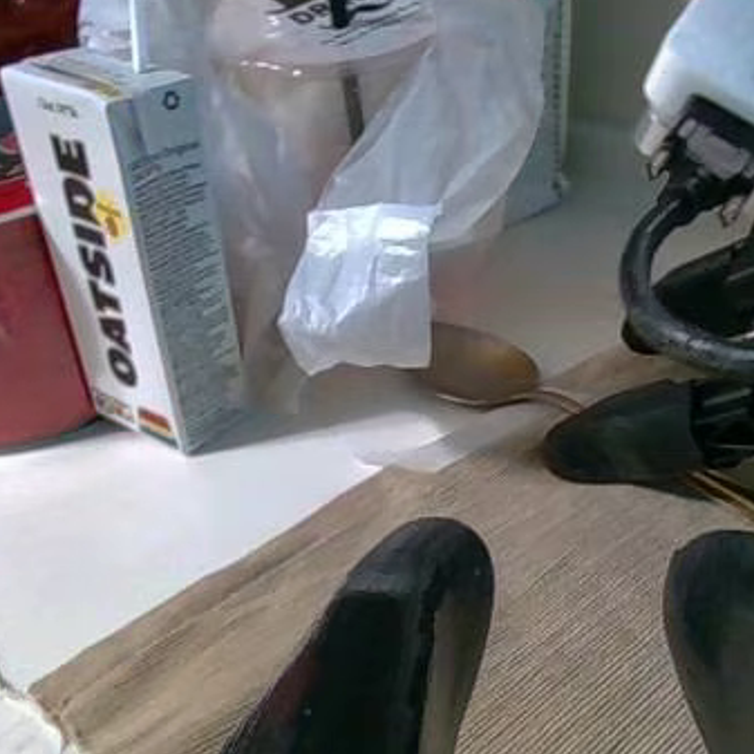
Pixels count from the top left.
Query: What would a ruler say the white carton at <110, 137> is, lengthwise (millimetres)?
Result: 124 mm.
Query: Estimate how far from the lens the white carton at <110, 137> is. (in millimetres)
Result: 240 mm.
